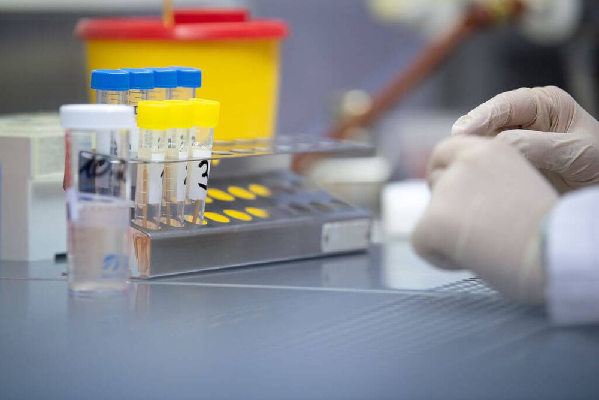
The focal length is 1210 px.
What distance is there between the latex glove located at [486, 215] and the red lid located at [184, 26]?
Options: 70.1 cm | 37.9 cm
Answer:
37.9 cm
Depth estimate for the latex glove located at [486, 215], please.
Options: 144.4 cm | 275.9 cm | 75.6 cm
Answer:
75.6 cm
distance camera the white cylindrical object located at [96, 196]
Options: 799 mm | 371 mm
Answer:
799 mm
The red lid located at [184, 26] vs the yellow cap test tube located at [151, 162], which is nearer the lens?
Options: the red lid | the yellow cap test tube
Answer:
the yellow cap test tube
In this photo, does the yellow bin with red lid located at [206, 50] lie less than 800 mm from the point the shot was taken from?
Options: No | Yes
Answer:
No
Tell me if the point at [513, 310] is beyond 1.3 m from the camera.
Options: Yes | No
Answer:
No
